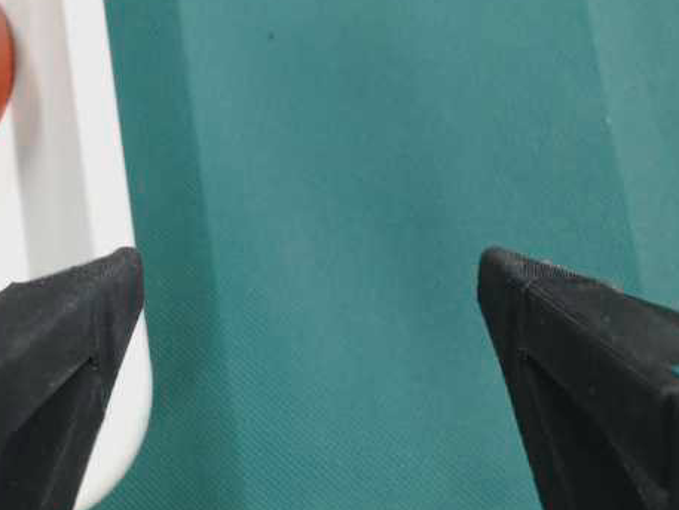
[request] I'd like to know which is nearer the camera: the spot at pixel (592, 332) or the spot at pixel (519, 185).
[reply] spot at pixel (592, 332)
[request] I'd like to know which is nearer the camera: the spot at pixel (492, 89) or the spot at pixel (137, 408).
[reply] spot at pixel (137, 408)
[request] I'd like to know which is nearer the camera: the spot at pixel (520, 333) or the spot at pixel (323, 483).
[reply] spot at pixel (520, 333)
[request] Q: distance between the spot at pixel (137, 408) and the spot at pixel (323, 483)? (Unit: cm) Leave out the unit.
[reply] 5.9
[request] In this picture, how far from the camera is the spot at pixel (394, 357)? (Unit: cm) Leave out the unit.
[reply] 25.3
